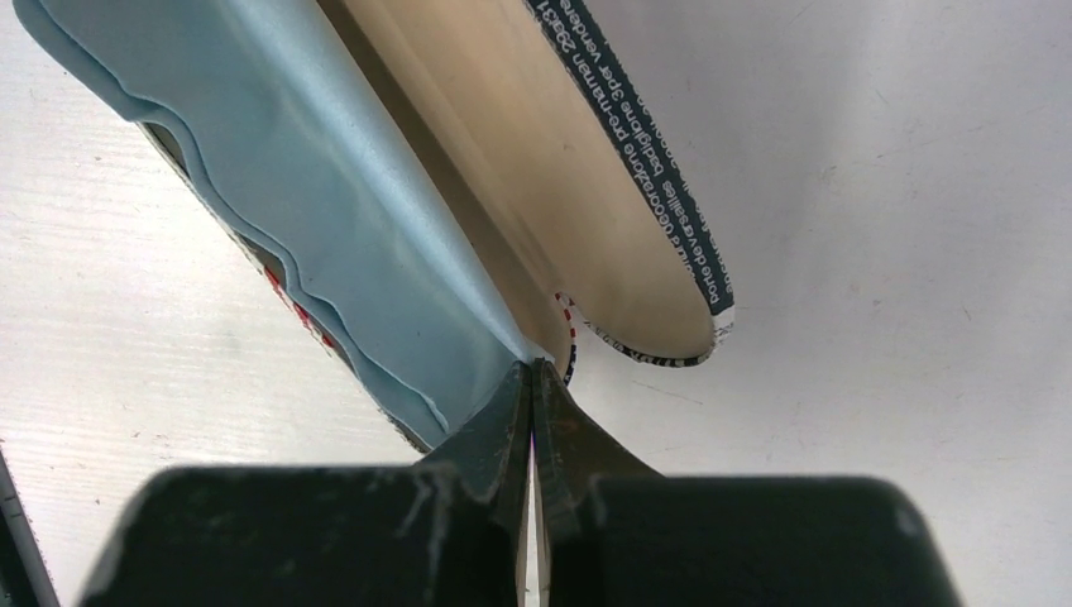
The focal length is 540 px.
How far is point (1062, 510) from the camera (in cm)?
16.9
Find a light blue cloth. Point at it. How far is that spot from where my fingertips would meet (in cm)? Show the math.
Where the fingertips would meet: at (528, 381), depth ≈ 14.9 cm
Light blue cloth: at (229, 70), depth ≈ 12.3 cm
Ahead = object depth - fingertip depth = 12.3 - 14.9 = -2.6 cm
Right of the fingertips ≈ -6.8 cm
Down from the fingertips ≈ -7.5 cm
Distance = √(ahead² + right² + down²) = √((-2.6)² + (-6.8)² + (-7.5)²) = 10.5 cm
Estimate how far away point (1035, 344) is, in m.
0.15
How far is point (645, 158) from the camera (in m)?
0.10
